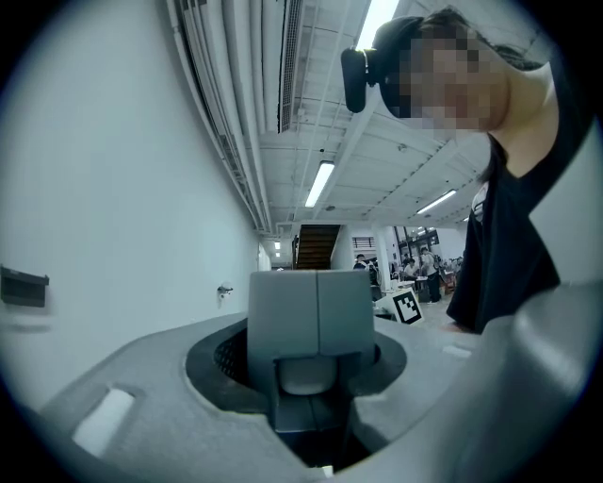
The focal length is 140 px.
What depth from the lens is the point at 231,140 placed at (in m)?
1.31

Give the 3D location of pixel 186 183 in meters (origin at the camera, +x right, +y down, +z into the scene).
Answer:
(-0.901, -0.458, 0.957)

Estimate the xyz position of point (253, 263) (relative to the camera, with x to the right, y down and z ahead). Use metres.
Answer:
(-1.096, 0.635, 3.596)

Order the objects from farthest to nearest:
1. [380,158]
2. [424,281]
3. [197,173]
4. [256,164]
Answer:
[424,281]
[380,158]
[256,164]
[197,173]

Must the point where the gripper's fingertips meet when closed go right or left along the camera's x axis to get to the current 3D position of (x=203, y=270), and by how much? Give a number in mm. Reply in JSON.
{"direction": "left", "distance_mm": 919}

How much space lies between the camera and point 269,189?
264.2 centimetres

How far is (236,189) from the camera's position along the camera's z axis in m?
2.26

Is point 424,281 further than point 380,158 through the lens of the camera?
Yes

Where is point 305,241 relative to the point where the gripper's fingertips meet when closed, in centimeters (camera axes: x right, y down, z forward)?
(26.2, -0.3, 391.2)

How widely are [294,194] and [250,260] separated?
5.820 ft

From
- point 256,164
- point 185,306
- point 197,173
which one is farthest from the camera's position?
point 256,164

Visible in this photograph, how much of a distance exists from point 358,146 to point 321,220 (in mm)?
2257

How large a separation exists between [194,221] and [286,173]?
1.65 m

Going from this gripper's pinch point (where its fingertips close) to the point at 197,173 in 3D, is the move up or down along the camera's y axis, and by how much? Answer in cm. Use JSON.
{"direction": "up", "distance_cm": 67.0}

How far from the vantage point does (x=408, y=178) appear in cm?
226.8

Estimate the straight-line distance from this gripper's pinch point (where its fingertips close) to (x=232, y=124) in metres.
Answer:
1.59

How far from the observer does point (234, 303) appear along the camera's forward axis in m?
2.02

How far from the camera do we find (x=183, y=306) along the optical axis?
0.87 meters

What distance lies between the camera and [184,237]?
970 millimetres

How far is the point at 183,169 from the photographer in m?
0.90

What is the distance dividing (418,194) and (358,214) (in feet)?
5.45

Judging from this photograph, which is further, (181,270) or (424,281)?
(424,281)

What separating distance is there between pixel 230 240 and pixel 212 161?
3.714ft

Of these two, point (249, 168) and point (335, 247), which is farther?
point (335, 247)

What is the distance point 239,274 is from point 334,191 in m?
2.47

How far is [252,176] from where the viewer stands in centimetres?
191.8

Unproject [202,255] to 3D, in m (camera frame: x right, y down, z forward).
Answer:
(-0.912, 0.155, 1.239)
